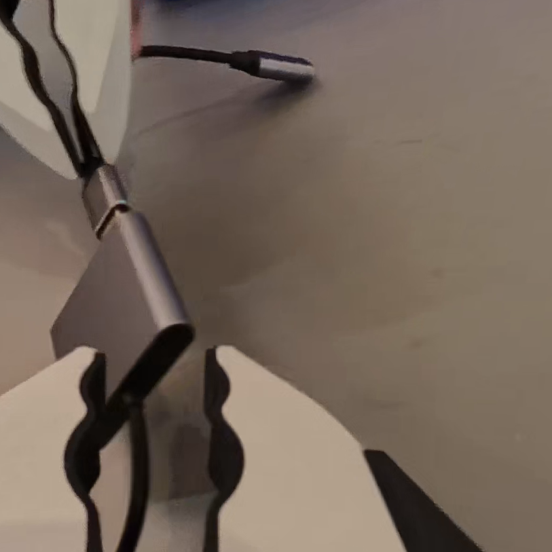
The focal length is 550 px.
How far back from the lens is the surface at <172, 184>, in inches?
11 inches.

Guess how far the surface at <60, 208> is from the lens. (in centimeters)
29 centimeters.

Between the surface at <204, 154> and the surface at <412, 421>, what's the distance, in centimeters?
18 centimeters.

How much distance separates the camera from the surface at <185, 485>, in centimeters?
18 centimeters.

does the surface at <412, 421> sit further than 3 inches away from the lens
Yes.

